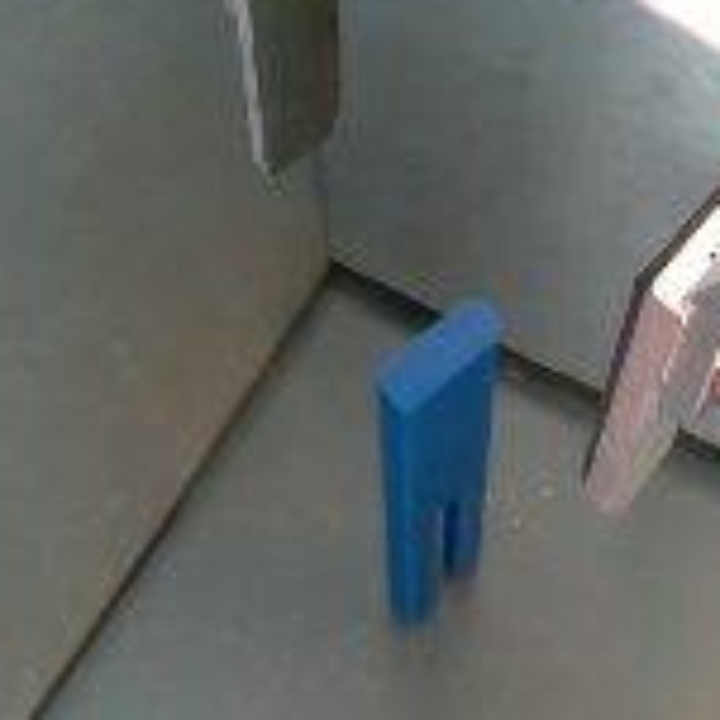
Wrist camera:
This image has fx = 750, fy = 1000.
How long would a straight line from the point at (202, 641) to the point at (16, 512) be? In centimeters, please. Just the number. 7.6
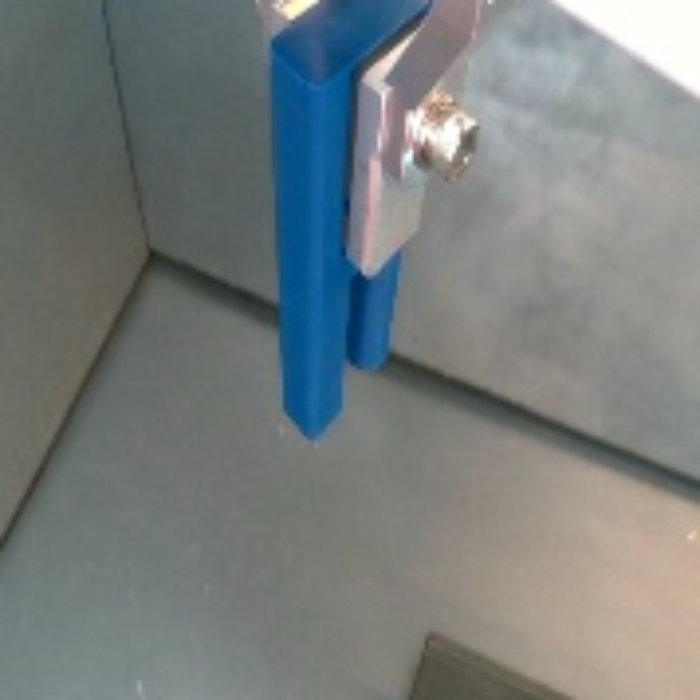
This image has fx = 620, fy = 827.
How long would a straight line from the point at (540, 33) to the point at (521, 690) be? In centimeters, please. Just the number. 24.5
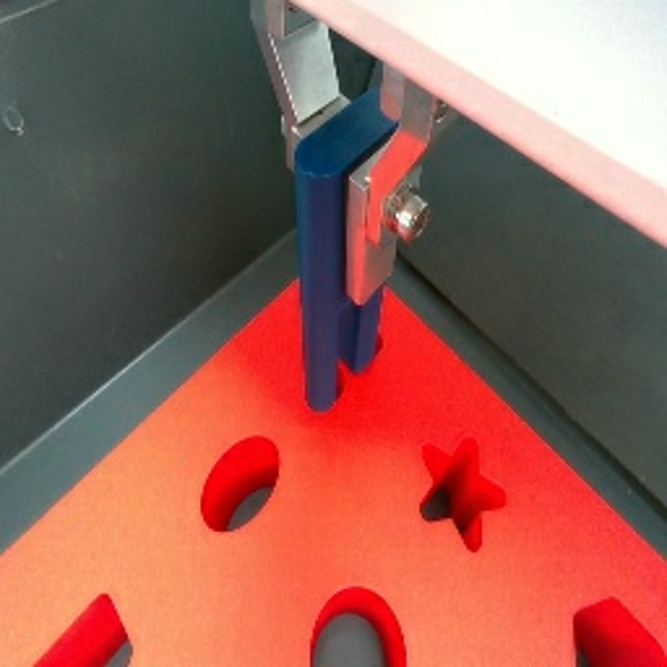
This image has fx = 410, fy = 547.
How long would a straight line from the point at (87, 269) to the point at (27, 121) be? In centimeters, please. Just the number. 6.1
